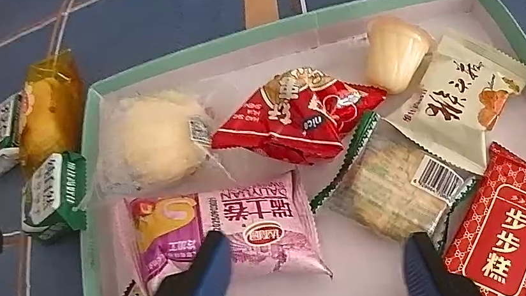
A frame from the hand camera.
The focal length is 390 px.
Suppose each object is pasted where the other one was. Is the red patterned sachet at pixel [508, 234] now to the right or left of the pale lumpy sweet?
left
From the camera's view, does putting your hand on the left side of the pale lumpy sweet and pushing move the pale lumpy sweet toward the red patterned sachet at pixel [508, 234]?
yes
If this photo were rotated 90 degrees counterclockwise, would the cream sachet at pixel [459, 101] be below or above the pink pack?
above
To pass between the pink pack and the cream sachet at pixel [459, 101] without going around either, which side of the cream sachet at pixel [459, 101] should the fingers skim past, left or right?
left
